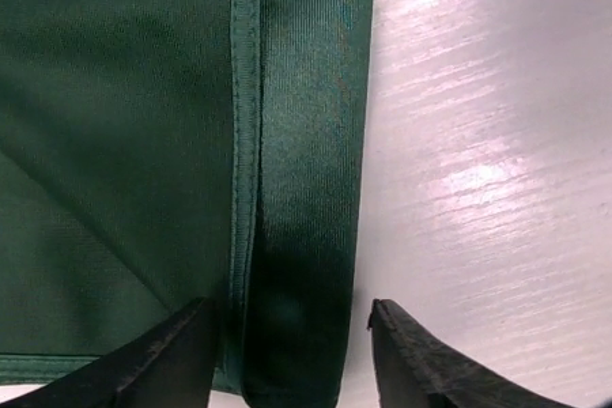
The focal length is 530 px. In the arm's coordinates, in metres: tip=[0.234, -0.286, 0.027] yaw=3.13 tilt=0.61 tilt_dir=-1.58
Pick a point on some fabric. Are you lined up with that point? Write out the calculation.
Fabric: at (121, 102)
Spot straight below the gripper: (294, 296)
Offset right in the picture ≈ -0.047 m
Offset up in the picture ≈ 0.056 m
Picture right, in the arm's axes = (cos(yaw), sin(yaw)) = (cos(3.13), sin(3.13)) = (-1.000, 0.012)
Picture up, in the arm's axes = (-sin(yaw), cos(yaw)) = (-0.012, -1.000)
Move = offset right × picture right + offset up × picture up = -0.047 × (-1.000, 0.012) + 0.056 × (-0.012, -1.000) = (0.046, -0.057) m
Target = tip + move = (0.234, -0.286) + (0.046, -0.057) = (0.280, -0.343) m
Length of the move = √(0.046² + (-0.057)²) = 0.073 m
Lined up (within 0.02 m)? 0.073 ≥ 0.02, so no
